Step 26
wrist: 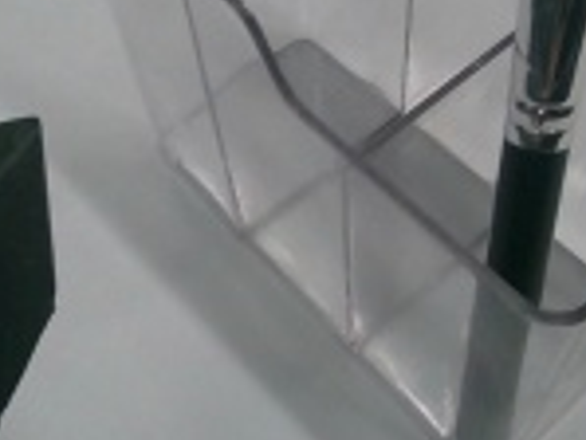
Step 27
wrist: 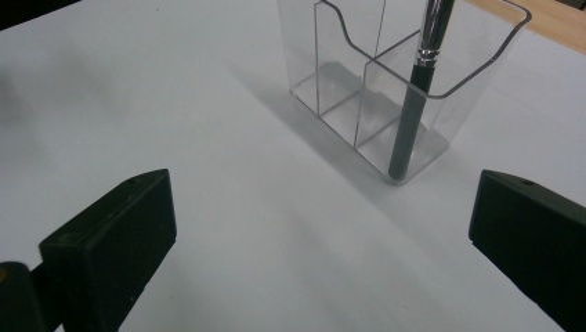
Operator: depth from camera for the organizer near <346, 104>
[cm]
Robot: 19.4 cm
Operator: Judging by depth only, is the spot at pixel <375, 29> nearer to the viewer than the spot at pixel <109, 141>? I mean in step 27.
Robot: yes
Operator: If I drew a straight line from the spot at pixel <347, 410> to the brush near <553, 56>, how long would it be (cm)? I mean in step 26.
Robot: 9.9 cm
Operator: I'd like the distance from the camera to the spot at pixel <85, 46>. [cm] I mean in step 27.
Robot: 32.6 cm
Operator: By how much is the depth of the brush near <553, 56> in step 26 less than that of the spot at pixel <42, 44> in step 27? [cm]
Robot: 19.3 cm
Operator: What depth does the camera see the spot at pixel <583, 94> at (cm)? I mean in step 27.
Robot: 23.2 cm
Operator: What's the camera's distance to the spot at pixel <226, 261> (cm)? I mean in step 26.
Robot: 22.4 cm
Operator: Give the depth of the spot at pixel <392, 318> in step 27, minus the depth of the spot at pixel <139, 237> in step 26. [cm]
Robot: -6.4 cm
